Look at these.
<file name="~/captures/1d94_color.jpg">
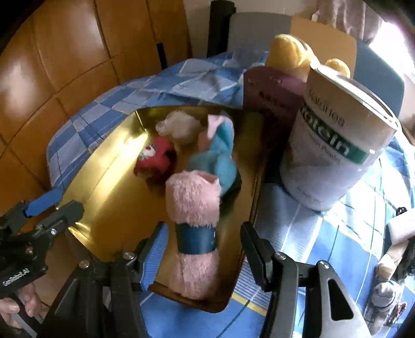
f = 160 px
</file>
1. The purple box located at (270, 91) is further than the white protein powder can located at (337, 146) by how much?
83 millimeters
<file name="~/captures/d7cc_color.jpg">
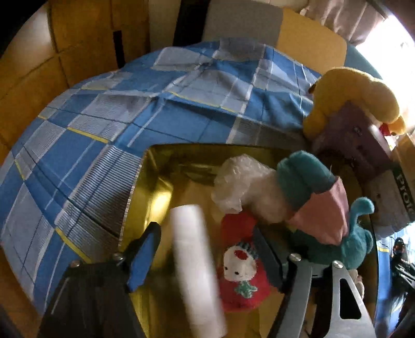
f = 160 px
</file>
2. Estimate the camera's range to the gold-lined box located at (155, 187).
172 millimeters
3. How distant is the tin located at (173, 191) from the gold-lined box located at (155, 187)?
21 millimeters
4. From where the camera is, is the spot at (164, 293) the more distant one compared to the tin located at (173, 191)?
no
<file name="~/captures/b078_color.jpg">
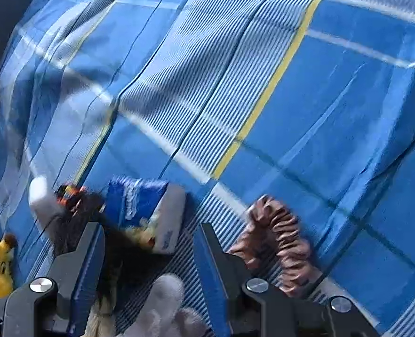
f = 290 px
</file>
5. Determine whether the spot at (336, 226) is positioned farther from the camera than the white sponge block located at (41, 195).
no
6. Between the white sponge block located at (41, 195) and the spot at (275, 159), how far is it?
182 millimeters
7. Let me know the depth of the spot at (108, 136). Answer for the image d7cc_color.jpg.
219 millimeters
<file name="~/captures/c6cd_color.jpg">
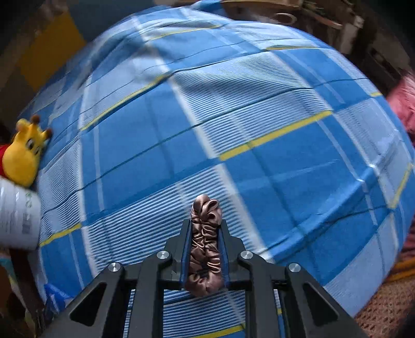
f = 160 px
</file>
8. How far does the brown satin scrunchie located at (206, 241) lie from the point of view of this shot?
105 millimeters
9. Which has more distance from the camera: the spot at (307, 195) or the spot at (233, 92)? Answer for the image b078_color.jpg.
the spot at (233, 92)
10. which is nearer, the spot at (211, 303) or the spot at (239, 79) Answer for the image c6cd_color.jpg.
the spot at (211, 303)
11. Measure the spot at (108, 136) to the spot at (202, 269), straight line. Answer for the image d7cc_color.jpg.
238 millimeters
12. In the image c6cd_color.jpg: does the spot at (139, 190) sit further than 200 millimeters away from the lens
no
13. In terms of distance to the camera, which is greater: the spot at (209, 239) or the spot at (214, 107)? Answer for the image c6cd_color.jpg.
the spot at (214, 107)
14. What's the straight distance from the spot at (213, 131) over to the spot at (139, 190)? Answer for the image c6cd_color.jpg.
95 millimeters
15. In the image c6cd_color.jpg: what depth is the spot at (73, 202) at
163 millimeters
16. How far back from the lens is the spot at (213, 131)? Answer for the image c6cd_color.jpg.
157 millimeters
